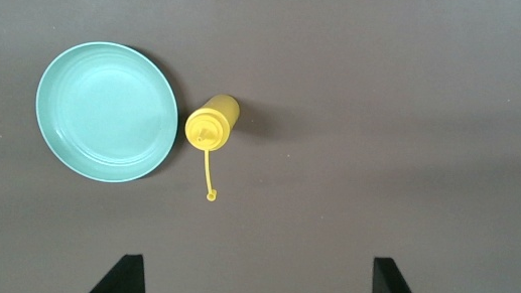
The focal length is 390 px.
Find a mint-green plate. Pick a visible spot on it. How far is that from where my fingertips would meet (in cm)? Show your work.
Where the fingertips would meet: at (262, 265), depth: about 16.4 cm
Mint-green plate: at (107, 109), depth: about 55.6 cm
Ahead = object depth - fingertip depth = 55.6 - 16.4 = 39.2 cm
Right of the fingertips: about -24.8 cm
Down from the fingertips: about -8.0 cm
Straight-line distance = sqrt(ahead^2 + right^2 + down^2) = sqrt(39.2^2 + (-24.8)^2 + (-8.0)^2) = 47.1 cm
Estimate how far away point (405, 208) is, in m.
0.585
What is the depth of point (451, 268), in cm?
60.5
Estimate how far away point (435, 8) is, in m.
0.521
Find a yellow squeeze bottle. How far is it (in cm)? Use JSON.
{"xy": [210, 124], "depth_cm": 40.9}
